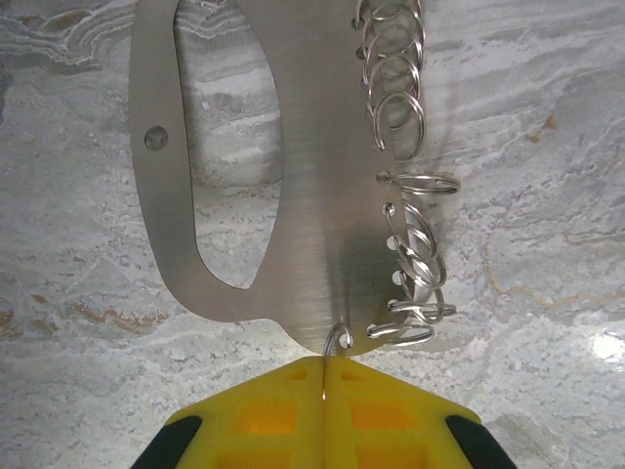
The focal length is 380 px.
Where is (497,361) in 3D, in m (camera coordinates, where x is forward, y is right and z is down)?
(0.128, 0.060, 0.042)

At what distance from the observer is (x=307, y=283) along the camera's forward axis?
128 millimetres

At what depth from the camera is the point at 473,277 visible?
12.8cm

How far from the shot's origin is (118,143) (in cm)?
13.1

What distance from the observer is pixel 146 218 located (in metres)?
0.13

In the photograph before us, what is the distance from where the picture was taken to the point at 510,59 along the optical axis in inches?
4.98

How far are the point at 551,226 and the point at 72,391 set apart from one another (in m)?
0.17

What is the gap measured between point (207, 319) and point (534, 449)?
11.9 centimetres

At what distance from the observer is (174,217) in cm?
13.0

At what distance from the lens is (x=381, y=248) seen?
0.415 feet

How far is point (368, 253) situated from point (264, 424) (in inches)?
2.64

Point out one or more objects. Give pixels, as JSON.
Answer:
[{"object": "keyring", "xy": [293, 194]}]

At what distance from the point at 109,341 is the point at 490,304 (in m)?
0.13

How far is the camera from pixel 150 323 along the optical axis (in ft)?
0.43

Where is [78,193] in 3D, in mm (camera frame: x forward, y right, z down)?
(131, -82, -14)
